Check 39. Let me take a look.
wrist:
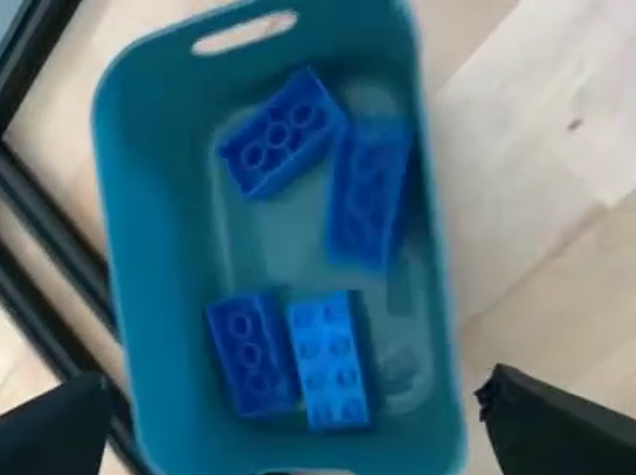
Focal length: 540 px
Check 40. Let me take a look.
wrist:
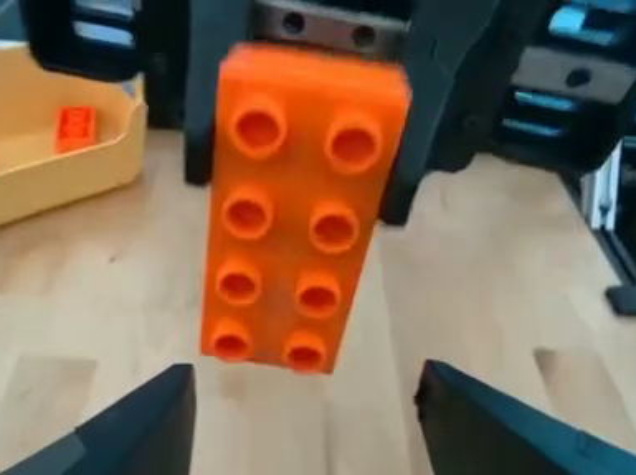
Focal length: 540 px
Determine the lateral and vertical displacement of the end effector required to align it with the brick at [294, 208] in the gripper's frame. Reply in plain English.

4 millimeters to the left and 38 millimeters up in the gripper's own frame.

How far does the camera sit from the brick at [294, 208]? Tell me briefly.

Estimated at 98 millimeters.

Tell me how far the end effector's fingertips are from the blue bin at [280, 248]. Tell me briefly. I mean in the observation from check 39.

Close to 187 millimeters.

